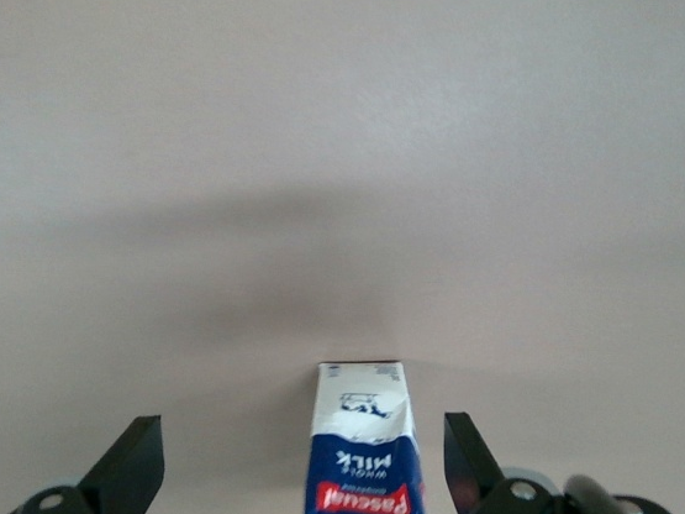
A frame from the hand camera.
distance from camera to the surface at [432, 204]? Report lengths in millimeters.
407 mm

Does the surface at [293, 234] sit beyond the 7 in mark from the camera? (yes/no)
yes

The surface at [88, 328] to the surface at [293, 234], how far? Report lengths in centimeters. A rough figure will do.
21 cm

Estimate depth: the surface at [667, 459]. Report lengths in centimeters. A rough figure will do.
46 cm

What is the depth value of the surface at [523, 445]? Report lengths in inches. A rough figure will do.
18 in

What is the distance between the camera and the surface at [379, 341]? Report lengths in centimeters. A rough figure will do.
43 cm

